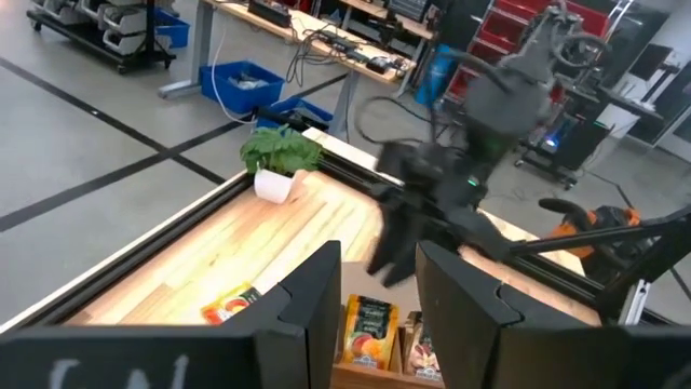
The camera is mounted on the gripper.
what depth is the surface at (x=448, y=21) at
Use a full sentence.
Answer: In this image, the depth of the surface at (x=448, y=21) is roughly 3.79 meters.
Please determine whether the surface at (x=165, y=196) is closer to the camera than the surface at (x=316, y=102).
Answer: yep
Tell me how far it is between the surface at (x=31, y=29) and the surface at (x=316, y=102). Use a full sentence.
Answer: As the crow flies, the surface at (x=31, y=29) to the surface at (x=316, y=102) is 2.23 meters.
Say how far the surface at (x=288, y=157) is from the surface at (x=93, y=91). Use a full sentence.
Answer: The surface at (x=93, y=91) lies at a distance from the surface at (x=288, y=157) of about 2.39 meters.
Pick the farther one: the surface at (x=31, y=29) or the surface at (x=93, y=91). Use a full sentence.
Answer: Measured from the camera, the farther of the surface at (x=31, y=29) and the surface at (x=93, y=91) is the surface at (x=31, y=29).
